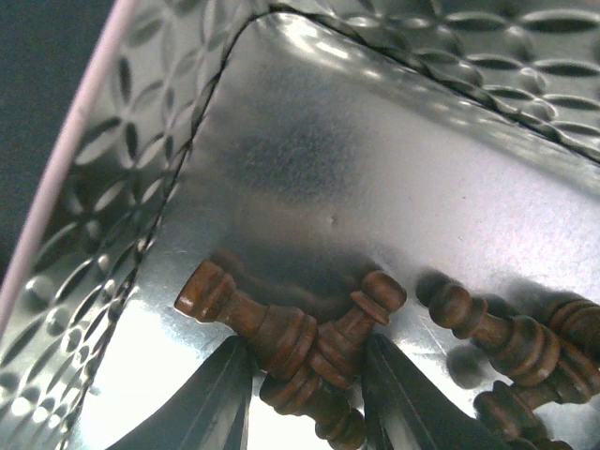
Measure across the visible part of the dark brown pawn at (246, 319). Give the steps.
Actual size ≈ 3.2 cm
Opposite edges: (186, 285), (307, 354)
Apparent size = sqrt((307 - 186)^2 + (354 - 285)^2) = 139 px
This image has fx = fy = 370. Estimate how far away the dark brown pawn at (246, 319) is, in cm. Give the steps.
Depth = focal length * actual size / apparent size = 370 * 3.2 / 139 = 8.5 cm
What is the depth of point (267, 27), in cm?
8.6
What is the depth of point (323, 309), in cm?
9.7
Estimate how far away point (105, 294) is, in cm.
8.2
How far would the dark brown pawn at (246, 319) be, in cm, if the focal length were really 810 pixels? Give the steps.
Depth = focal length * actual size / apparent size = 810 * 3.2 / 139 = 18.6 cm
